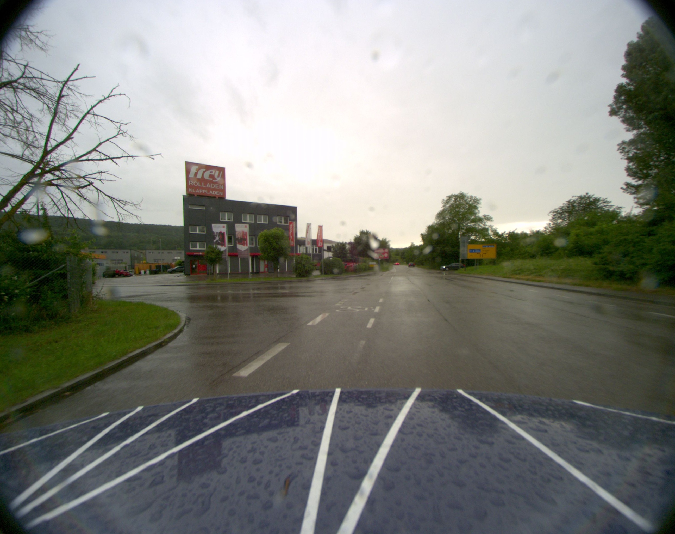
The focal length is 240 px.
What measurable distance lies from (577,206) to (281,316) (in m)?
62.5

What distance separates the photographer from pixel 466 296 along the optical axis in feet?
35.5

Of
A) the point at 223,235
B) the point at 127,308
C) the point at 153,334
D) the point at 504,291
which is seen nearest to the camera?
the point at 153,334

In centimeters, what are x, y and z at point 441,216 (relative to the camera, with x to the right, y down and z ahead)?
(2089, -1082, 4817)

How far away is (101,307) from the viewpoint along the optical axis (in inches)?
437

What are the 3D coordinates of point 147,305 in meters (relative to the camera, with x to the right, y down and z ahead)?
(-8.98, 1.68, 11.15)

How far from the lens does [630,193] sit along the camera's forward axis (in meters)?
21.5

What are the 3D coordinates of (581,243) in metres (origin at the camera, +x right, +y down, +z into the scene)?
(21.45, -2.26, 20.93)

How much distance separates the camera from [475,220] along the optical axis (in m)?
45.8

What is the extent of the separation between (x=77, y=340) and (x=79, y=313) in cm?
286

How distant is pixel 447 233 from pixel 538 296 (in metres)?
41.5

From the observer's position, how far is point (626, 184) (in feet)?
70.3

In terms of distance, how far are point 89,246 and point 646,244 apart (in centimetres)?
2267

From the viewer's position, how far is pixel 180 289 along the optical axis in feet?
63.1

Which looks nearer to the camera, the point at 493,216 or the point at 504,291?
the point at 504,291

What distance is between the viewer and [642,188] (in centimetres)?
2102

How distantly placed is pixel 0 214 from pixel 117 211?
8.77ft

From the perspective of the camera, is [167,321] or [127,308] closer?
[167,321]

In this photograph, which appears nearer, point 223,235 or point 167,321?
point 167,321

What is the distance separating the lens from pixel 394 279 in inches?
924

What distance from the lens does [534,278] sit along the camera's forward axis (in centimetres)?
1766

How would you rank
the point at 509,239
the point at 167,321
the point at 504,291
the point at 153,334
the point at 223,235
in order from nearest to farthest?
the point at 153,334 → the point at 167,321 → the point at 504,291 → the point at 223,235 → the point at 509,239

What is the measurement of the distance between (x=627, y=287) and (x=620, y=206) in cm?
4824
